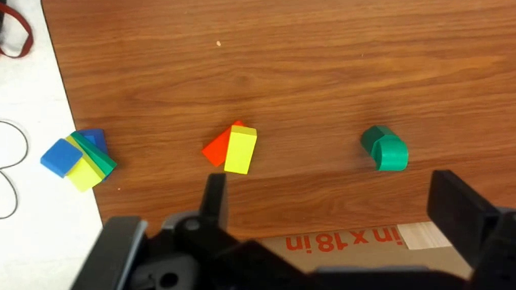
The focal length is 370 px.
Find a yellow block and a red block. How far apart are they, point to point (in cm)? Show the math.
Yellow block: pixel (242, 134), depth ≈ 42.7 cm
Red block: pixel (216, 150), depth ≈ 46.1 cm
Gap in the image plane ≈ 4.0 cm
Depth gap = 46.1 - 42.7 = 3.4 cm
Straight-line distance = √(gap in the image plane² + depth gap²) = √(4.0² + 3.4²) = 5.2 cm
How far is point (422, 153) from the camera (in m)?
0.48
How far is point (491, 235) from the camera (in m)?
0.10
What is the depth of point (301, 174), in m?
0.49
